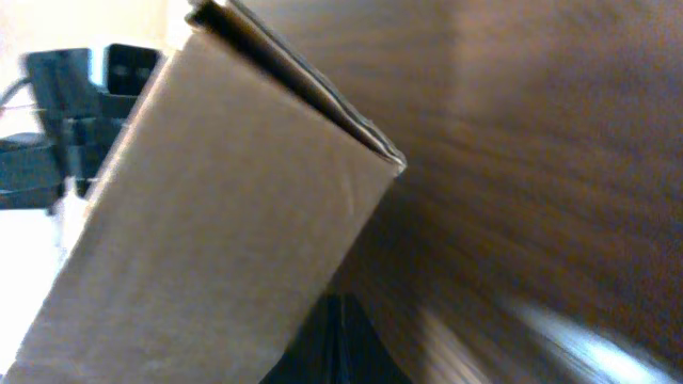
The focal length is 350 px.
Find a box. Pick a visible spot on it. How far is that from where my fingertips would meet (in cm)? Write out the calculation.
Where the fingertips would meet: at (337, 317), depth: about 9.5 cm
Box: at (252, 169), depth: about 5.2 cm
Forward = object depth - fingertip depth = 5.2 - 9.5 = -4.3 cm
Right of the fingertips: about -1.3 cm
Down from the fingertips: about -3.8 cm
Straight-line distance = sqrt(forward^2 + right^2 + down^2) = sqrt((-4.3)^2 + (-1.3)^2 + (-3.8)^2) = 5.9 cm
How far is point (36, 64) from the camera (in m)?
0.293
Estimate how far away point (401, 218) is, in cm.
8.5
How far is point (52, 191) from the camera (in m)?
0.315
